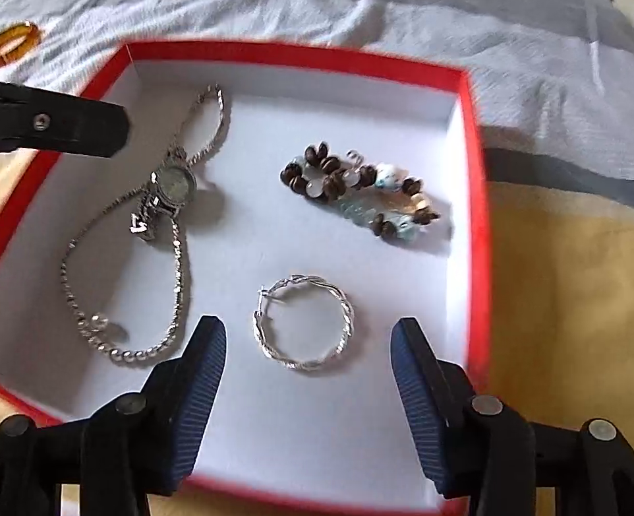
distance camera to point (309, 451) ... 14 cm
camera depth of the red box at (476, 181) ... 15 cm
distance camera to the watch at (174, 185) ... 19 cm
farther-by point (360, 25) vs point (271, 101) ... 4 cm
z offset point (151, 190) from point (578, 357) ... 4 cm
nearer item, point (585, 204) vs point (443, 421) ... Point (443, 421)
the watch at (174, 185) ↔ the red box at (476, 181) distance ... 14 cm
